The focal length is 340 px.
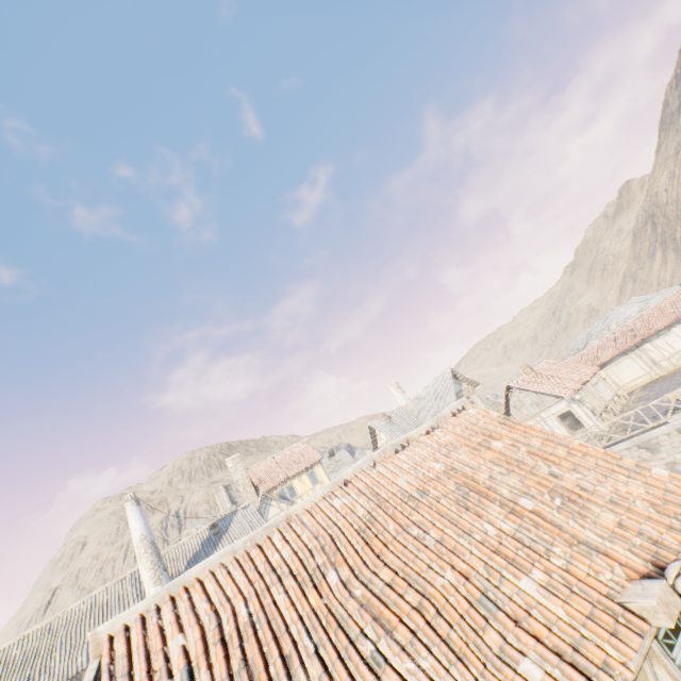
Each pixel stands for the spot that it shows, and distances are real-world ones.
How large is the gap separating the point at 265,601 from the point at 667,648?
15.1ft

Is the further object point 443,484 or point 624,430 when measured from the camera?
point 624,430

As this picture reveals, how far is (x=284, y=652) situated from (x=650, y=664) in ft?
12.6

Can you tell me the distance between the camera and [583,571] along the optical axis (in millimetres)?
4215

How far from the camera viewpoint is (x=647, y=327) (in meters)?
27.0

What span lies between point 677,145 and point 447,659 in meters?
95.8

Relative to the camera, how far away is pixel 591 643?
3.54 metres

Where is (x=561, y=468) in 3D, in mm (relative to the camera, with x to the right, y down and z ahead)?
(3782, 2196, 5832)

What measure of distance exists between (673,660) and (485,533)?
6.60 ft

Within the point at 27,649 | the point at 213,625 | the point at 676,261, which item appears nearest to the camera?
the point at 213,625

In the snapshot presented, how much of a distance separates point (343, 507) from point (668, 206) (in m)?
85.0

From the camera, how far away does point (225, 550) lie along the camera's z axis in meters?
5.35

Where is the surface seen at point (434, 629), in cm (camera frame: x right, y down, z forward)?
(108, 332, 391)

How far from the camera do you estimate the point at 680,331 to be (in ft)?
83.4

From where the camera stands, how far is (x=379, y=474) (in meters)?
6.46

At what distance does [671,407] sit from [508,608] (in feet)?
64.4

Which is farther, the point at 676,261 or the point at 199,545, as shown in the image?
the point at 676,261

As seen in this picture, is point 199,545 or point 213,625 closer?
point 213,625

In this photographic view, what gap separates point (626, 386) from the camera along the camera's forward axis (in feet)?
93.7

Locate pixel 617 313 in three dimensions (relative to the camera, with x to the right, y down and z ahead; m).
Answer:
(34.17, -3.34, 41.97)

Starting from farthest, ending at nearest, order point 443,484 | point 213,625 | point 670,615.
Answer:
point 443,484
point 213,625
point 670,615

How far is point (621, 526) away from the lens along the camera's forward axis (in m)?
4.71

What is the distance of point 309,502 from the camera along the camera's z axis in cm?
608
